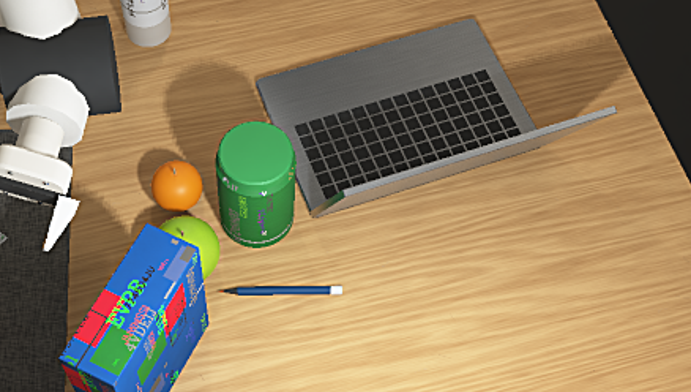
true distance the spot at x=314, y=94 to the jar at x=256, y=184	26.0 centimeters
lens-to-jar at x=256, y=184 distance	107.4 centimeters
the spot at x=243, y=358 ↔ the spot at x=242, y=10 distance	49.6 centimeters
